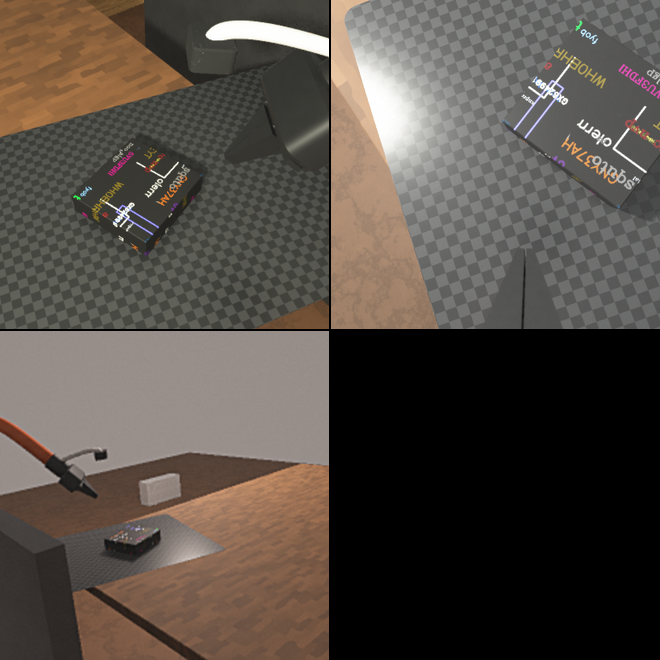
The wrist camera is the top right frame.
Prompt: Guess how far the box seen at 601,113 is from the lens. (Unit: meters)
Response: 0.218 meters.

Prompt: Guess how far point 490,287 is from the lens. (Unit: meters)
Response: 0.257 meters.

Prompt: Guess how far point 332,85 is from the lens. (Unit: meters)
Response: 1.197 meters.

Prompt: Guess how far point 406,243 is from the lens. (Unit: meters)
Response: 1.078 meters.

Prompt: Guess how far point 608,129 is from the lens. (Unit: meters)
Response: 0.216 meters.

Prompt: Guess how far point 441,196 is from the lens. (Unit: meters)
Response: 0.274 meters.

